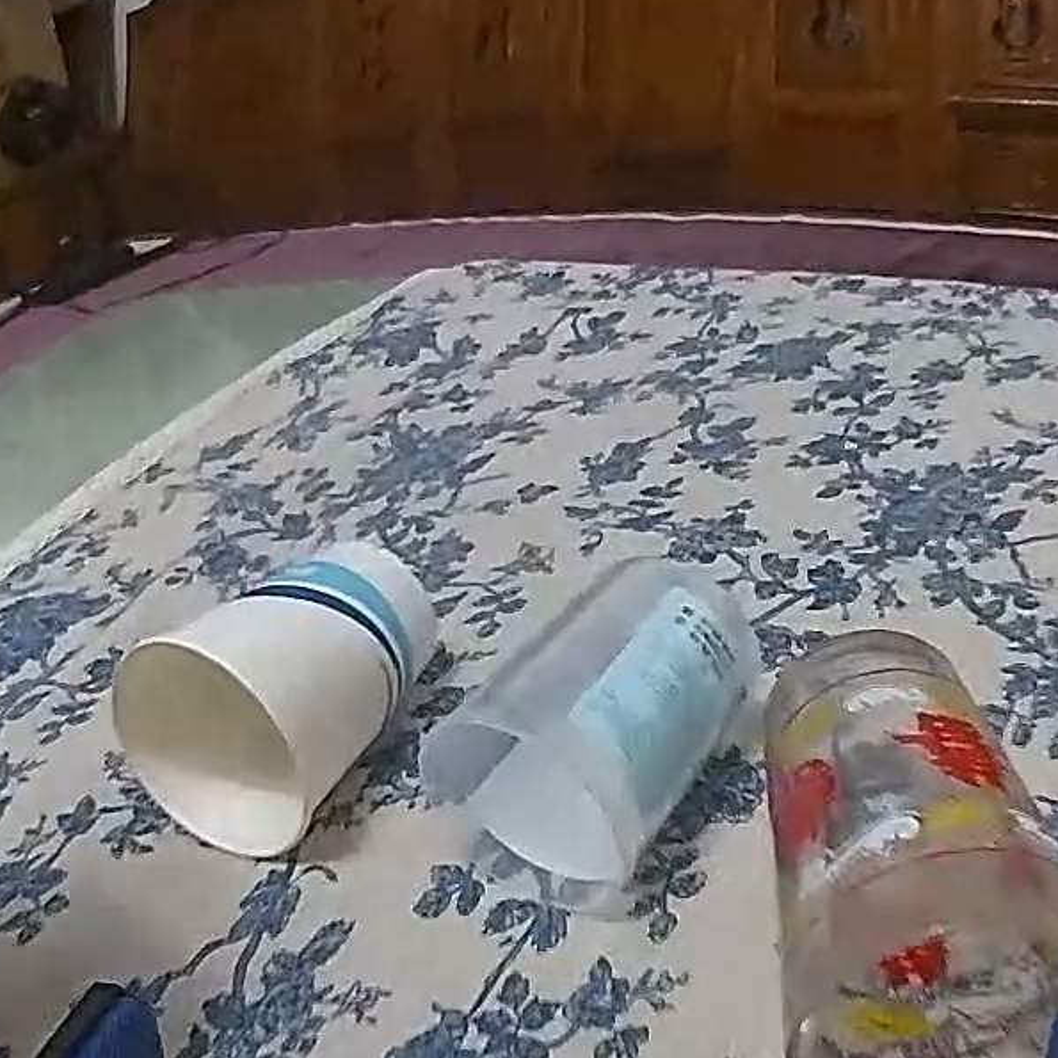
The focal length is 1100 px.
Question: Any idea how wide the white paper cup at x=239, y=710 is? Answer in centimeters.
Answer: 5.8

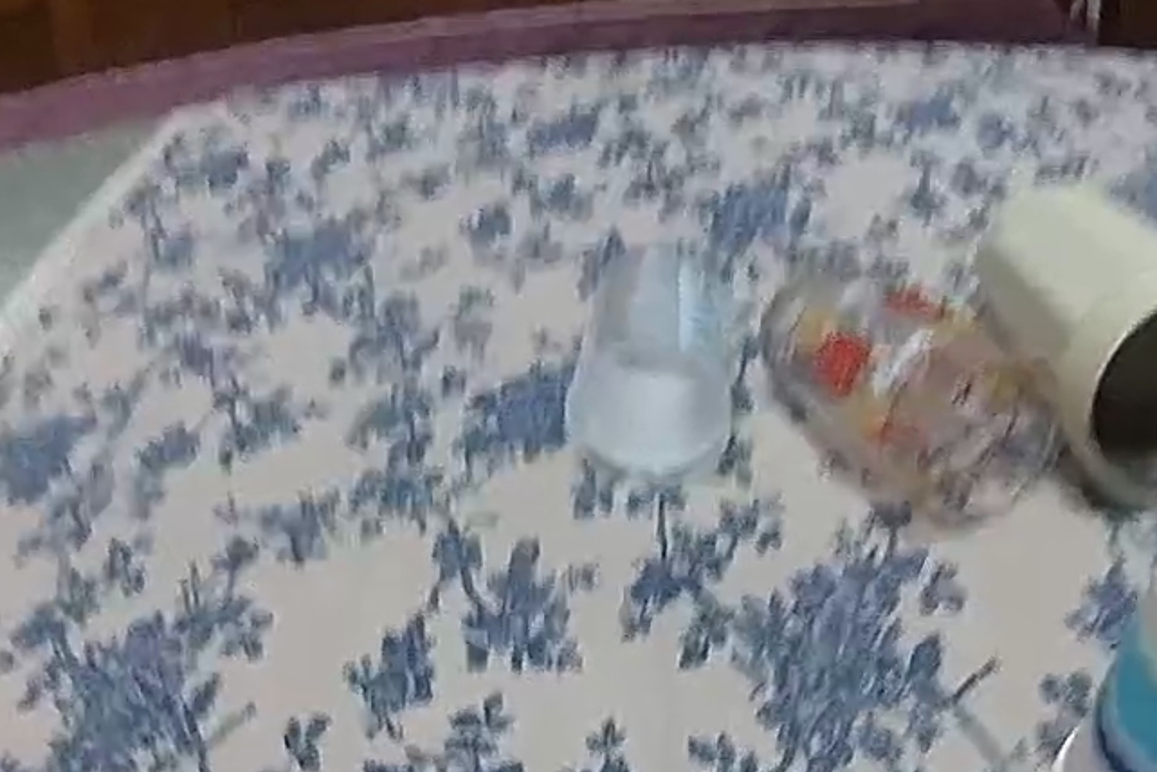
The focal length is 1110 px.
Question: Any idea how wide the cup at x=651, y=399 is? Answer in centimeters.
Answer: 5.9

